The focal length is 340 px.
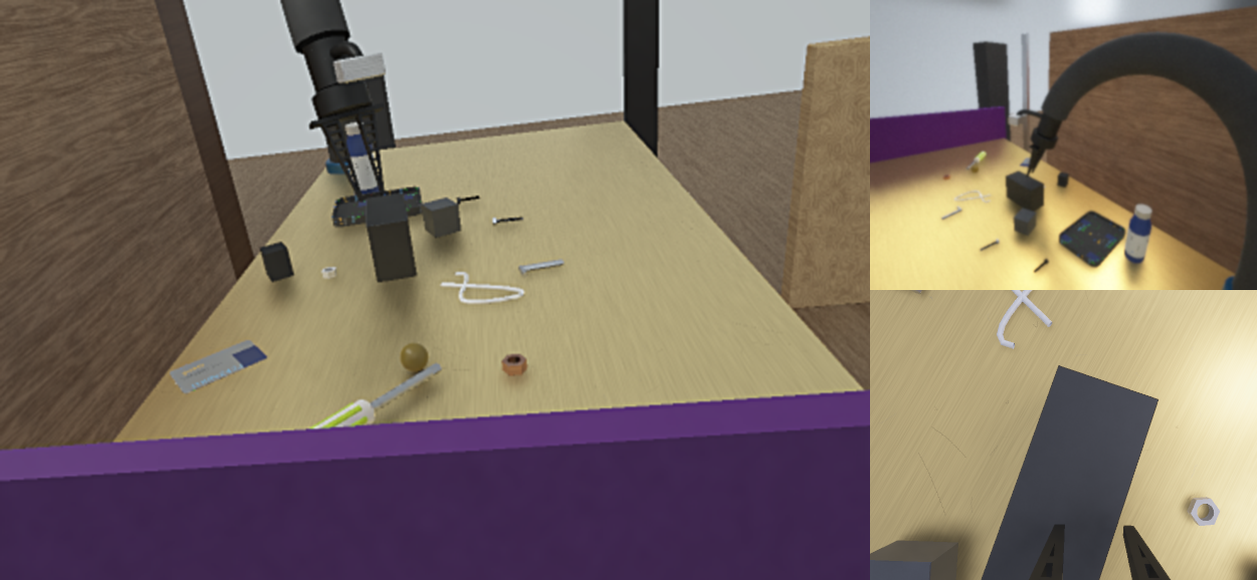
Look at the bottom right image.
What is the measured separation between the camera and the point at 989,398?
0.761ft

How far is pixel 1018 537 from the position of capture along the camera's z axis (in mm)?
154

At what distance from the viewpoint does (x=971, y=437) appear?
232 millimetres

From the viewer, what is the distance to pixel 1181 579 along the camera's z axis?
219 millimetres

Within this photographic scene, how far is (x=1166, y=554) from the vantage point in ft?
0.722

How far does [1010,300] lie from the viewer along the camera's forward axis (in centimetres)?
23.4

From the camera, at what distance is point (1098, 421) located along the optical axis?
15.4 centimetres

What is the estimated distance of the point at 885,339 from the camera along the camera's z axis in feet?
0.783

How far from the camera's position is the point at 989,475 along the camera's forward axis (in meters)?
0.230
